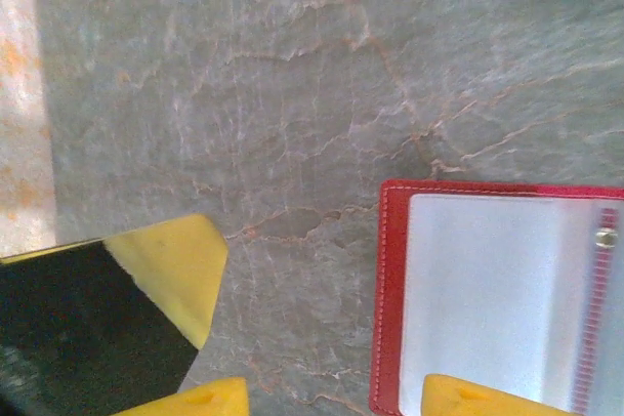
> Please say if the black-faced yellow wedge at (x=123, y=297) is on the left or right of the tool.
Left.
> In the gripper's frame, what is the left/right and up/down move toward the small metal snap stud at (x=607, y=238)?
Right: 4 in, up: 1 in.
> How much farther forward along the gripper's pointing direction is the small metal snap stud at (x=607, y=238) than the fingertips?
2 in.
